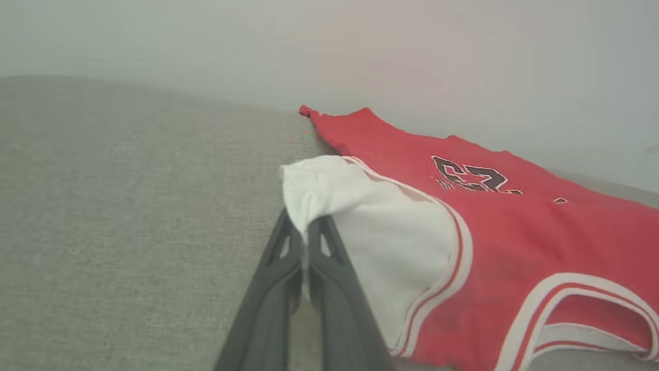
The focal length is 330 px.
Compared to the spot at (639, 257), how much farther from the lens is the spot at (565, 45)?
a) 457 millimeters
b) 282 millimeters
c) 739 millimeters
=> b) 282 millimeters
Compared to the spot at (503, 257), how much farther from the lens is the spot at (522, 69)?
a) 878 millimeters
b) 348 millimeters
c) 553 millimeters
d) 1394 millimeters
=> b) 348 millimeters
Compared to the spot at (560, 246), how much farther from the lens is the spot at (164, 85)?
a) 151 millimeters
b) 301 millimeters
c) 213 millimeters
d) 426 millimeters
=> b) 301 millimeters
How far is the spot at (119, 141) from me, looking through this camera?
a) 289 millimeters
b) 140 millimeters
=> a) 289 millimeters
